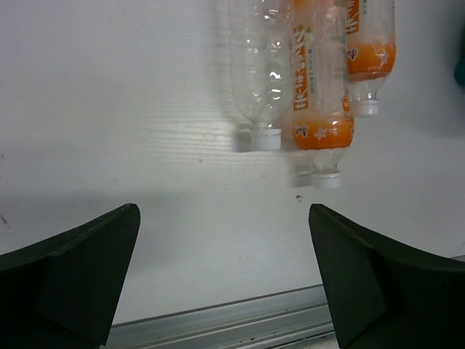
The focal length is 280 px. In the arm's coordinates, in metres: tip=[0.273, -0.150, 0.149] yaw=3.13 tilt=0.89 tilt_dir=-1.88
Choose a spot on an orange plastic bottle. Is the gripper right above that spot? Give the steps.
Orange plastic bottle: at (322, 116)
Going straight down, the gripper lands at: (179, 188)
Gap right in the image ≈ 0.130 m
Gap up in the image ≈ 0.071 m
Image right, in the arm's axes = (cos(yaw), sin(yaw)) = (cos(3.13), sin(3.13)) = (-1.000, 0.012)
Image up, in the arm's axes = (-sin(yaw), cos(yaw)) = (-0.012, -1.000)
Move = gap right · image right + gap up · image up = 0.130 · (-1.000, 0.012) + 0.071 · (-0.012, -1.000) = (-0.131, -0.069) m
New position = tip + move = (0.273, -0.150) + (-0.131, -0.069) = (0.142, -0.219) m
Distance to move = √((-0.131)² + (-0.069)²) = 0.148 m
Lined up (within 0.02 m)? 0.148 ≥ 0.02, so no
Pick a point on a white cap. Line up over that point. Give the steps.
White cap: at (265, 139)
Going straight down, the gripper lands at: (179, 188)
Gap right in the image ≈ 0.076 m
Gap up in the image ≈ 0.048 m
Image right, in the arm's axes = (cos(yaw), sin(yaw)) = (cos(3.13), sin(3.13)) = (-1.000, 0.012)
Image up, in the arm's axes = (-sin(yaw), cos(yaw)) = (-0.012, -1.000)
Move = gap right · image right + gap up · image up = 0.076 · (-1.000, 0.012) + 0.048 · (-0.012, -1.000) = (-0.077, -0.047) m
New position = tip + move = (0.273, -0.150) + (-0.077, -0.047) = (0.196, -0.197) m
Distance to move = √((-0.077)² + (-0.047)²) = 0.090 m
Already lined up (within 0.02 m)? 0.090 ≥ 0.02, so no
